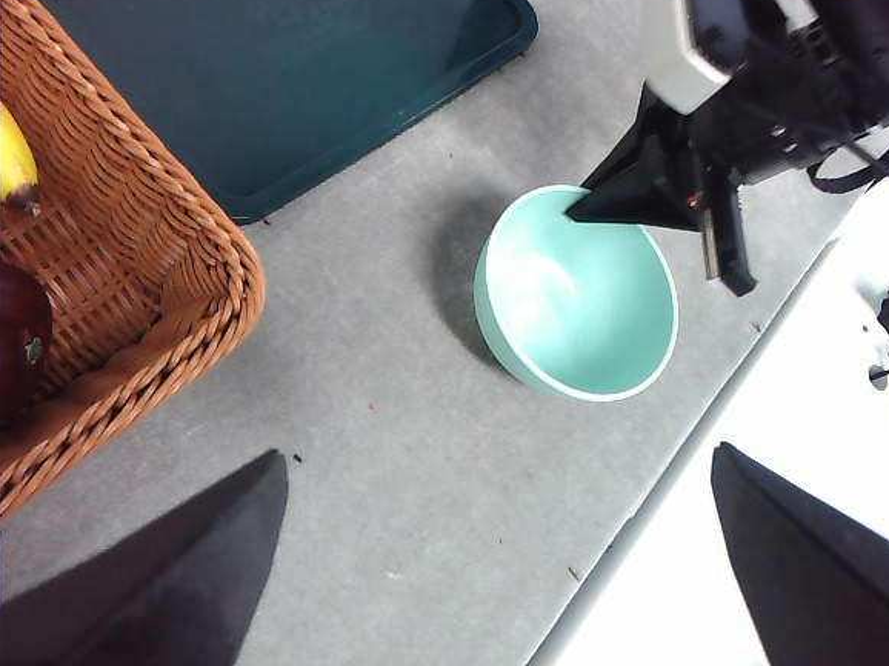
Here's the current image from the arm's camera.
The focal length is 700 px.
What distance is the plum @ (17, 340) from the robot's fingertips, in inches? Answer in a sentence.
The Euclidean distance from the gripper fingertips to the plum @ (17, 340) is 9.2 inches.

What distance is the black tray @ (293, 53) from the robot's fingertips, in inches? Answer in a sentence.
The Euclidean distance from the gripper fingertips to the black tray @ (293, 53) is 13.6 inches.

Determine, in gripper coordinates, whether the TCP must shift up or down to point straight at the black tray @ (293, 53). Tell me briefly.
The gripper should go up.

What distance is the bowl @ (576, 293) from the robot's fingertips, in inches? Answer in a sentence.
The Euclidean distance from the gripper fingertips to the bowl @ (576, 293) is 12.2 inches.

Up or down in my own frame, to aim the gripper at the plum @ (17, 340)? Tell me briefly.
Go down.

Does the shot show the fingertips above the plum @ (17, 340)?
No.

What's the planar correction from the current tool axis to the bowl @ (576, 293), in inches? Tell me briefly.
Shift 1.7 inches right and 3.0 inches down.

